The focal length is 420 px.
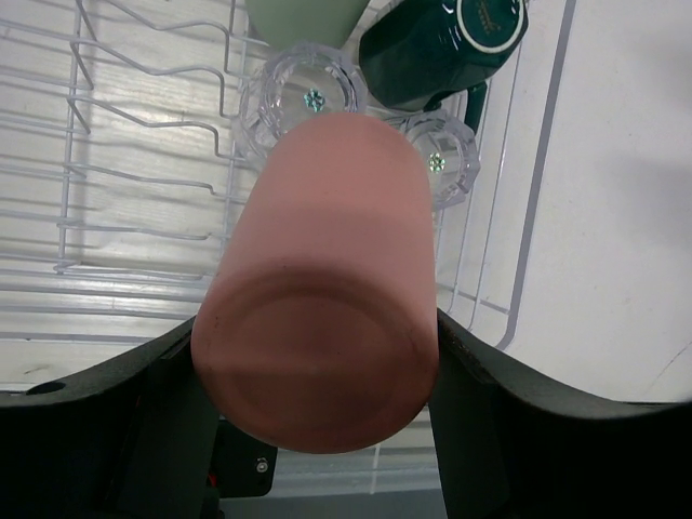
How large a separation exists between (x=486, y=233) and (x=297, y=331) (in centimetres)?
36.9

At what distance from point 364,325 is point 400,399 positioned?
0.075ft

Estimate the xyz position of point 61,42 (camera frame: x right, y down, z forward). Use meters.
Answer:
(-0.201, -0.156, 0.297)

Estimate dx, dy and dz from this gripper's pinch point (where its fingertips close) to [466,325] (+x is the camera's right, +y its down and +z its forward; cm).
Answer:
(13.2, 4.8, 28.9)

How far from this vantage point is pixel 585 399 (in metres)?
0.072

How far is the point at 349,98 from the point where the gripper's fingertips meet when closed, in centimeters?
15.9

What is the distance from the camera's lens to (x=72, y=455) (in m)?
0.060

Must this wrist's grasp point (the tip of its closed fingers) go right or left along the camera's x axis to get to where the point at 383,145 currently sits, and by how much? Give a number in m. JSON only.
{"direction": "right", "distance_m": 0.020}

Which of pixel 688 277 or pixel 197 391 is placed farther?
pixel 688 277

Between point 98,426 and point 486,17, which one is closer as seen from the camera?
point 98,426

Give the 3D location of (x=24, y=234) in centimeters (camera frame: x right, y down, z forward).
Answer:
(-23.6, -2.1, 30.8)

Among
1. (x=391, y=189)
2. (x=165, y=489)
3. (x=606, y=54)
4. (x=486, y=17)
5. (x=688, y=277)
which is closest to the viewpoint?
(x=165, y=489)

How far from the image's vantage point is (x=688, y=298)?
53.3cm

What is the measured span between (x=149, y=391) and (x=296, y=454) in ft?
1.166

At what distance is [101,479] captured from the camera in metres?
0.068

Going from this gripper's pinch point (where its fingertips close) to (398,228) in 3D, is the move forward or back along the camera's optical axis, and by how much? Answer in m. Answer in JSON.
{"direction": "back", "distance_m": 0.039}

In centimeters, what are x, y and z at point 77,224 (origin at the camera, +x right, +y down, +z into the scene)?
(-20.2, -2.9, 31.6)

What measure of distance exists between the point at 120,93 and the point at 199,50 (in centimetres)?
6.8

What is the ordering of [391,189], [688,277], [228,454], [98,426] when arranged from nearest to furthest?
[98,426] → [391,189] → [228,454] → [688,277]

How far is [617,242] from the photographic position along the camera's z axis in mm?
483

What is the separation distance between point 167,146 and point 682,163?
1.848 ft

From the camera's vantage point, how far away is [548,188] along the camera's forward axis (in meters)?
0.443

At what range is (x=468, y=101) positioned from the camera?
295 millimetres

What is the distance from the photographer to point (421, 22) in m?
0.254

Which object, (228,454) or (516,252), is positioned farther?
(516,252)

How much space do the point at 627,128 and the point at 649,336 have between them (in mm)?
258

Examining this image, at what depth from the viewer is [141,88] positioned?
317 millimetres
